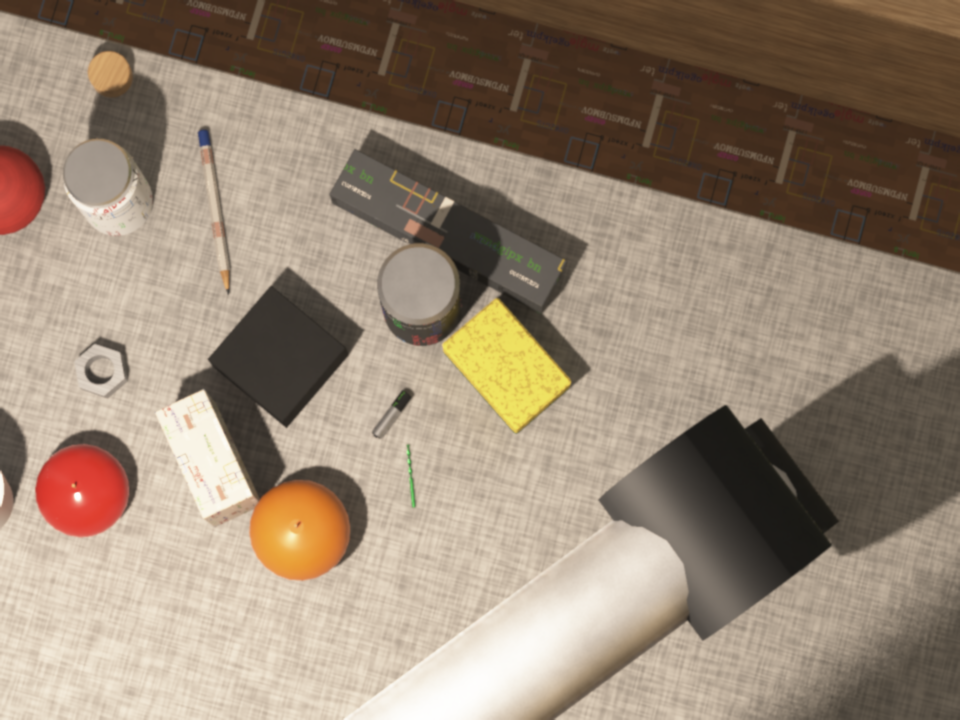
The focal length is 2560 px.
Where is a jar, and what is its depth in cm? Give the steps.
Location: (107, 187)
Opposite edges: (78, 208), (136, 165)
Size in the image = √((136 - 78)² + (208 - 165)²) = 72 px
True size ≈ 5.8 cm
Distance = focal length · true size / size in the image = 2560 · 5.8 / 72 = 206.2 cm
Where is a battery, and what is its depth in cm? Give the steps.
Location: (391, 414)
Opposite edges: (375, 436), (407, 393)
Size in the image = √((407 - 375)² + (436 - 393)²) = 54 px
True size ≈ 4.4 cm
Distance = focal length · true size / size in the image = 2560 · 4.4 / 54 = 208.6 cm
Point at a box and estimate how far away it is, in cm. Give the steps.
Location: (448, 230)
Opposite edges: (340, 174), (554, 287)
Size in the image = √((554 - 340)² + (287 - 174)²) = 242 px
True size ≈ 20.2 cm
Distance = focal length · true size / size in the image = 2560 · 20.2 / 242 = 213.7 cm
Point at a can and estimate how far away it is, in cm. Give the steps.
Location: (419, 294)
Opposite edges: (378, 294), (460, 294)
Size in the image = 460 - 378 = 82 px
True size ≈ 6.5 cm
Distance = focal length · true size / size in the image = 2560 · 6.5 / 82 = 202.9 cm
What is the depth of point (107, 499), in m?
2.071
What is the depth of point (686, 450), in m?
1.421
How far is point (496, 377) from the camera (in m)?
2.108
